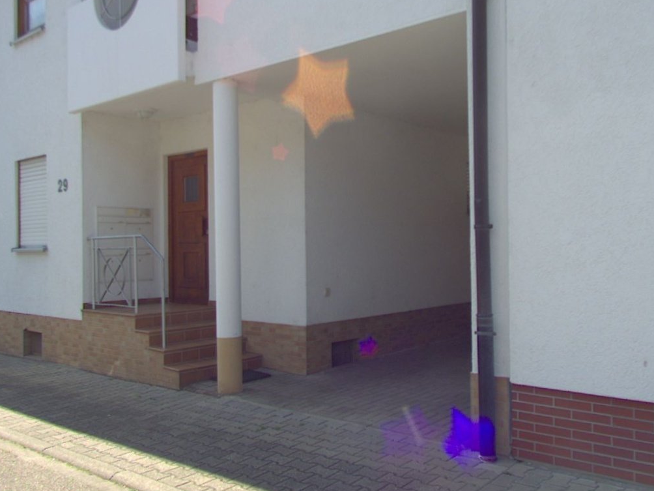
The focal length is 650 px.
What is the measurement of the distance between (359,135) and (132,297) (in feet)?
12.1

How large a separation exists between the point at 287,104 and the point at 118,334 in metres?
3.28

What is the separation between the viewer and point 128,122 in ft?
28.7

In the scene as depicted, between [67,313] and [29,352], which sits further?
[29,352]

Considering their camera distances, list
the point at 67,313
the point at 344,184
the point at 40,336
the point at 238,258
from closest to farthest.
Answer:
the point at 238,258 < the point at 344,184 < the point at 67,313 < the point at 40,336

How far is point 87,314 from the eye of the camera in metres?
8.03

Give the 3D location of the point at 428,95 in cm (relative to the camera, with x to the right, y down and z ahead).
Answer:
(115, -166, 740)

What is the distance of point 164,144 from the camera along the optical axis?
9.01m

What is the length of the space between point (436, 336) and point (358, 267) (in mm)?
2158

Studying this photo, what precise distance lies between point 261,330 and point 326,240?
1305mm

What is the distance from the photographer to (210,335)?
7880mm

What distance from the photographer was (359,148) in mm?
8121

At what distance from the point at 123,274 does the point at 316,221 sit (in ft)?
7.97

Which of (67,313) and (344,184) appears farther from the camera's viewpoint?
(67,313)

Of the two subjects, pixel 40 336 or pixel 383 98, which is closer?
pixel 383 98

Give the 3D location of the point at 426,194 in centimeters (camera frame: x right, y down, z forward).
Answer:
(142, -71, 930)

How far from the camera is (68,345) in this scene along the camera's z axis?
8.36 meters

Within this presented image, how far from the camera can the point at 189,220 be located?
29.0 feet

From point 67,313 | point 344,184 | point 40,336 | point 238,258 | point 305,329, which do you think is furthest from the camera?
point 40,336

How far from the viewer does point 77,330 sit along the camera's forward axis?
822cm

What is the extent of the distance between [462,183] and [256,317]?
4147mm

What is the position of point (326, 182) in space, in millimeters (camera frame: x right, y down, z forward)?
(-16, -719, 7616)

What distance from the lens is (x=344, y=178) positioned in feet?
25.8
